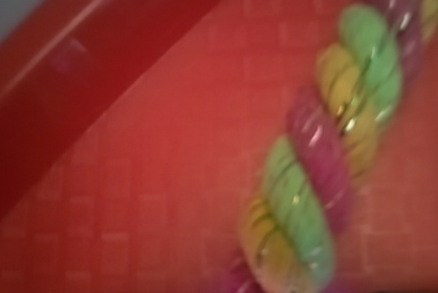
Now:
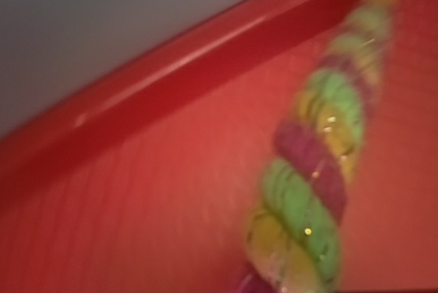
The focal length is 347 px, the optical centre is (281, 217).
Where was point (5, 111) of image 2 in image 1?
out of view
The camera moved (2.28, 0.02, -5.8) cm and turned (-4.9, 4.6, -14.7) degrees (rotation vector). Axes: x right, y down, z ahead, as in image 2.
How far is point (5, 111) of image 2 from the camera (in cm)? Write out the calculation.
Match in image 1: out of view, so can't triangulate
Depth by eye ≈ 11.6 cm
